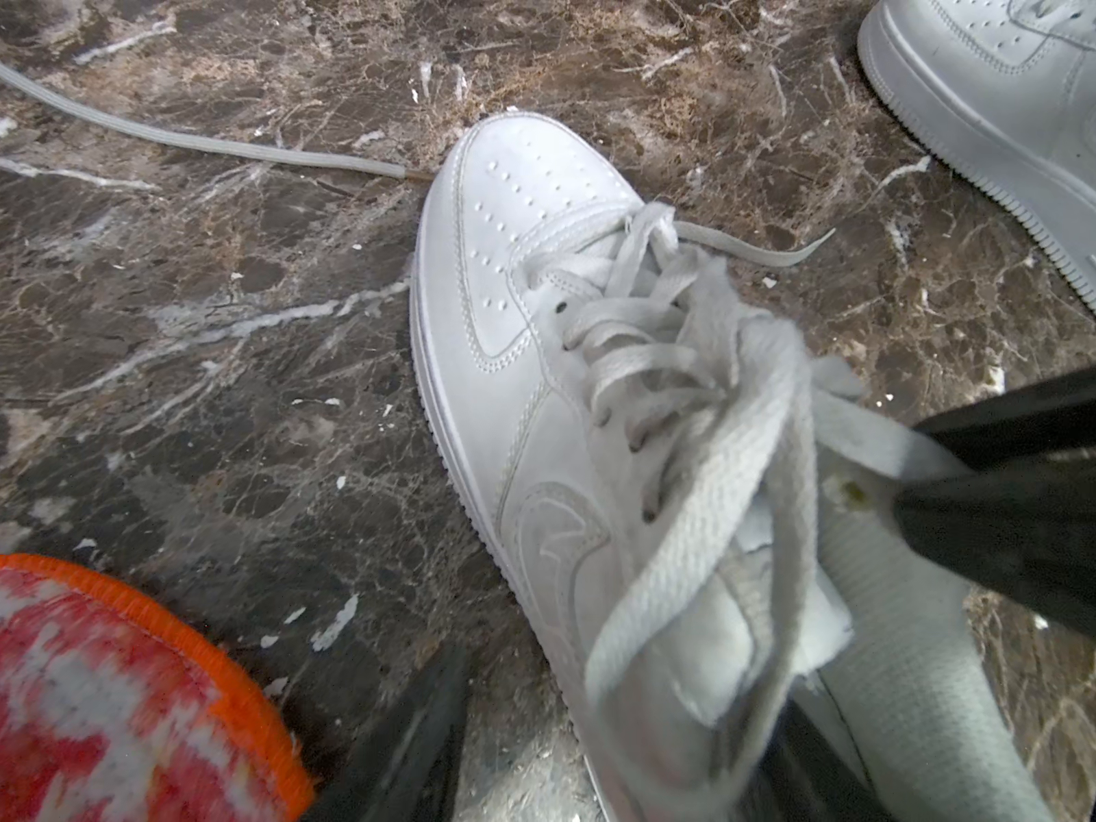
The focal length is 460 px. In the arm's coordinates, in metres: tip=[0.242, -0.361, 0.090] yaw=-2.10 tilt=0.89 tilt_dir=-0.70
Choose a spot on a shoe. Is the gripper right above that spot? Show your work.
Shoe: at (1084, 104)
Where the gripper would land: (544, 639)
Offset right in the image ≈ 0.269 m
Offset up in the image ≈ 0.235 m
Image right, in the arm's axes = (cos(yaw), sin(yaw)) = (cos(-2.10), sin(-2.10)) = (-0.505, -0.863)
Image up, in the arm's axes = (-sin(yaw), cos(yaw)) = (0.863, -0.505)
Move = offset right * image right + offset up * image up = 0.269 * (-0.505, -0.863) + 0.235 * (0.863, -0.505) = (0.067, -0.351) m
Target = tip + move = (0.242, -0.361) + (0.067, -0.351) = (0.309, -0.712) m
Length of the move = sqrt(0.067^2 + (-0.351)^2) = 0.357 m
Lined up (within 0.02 m)? 0.357 >= 0.02, so no
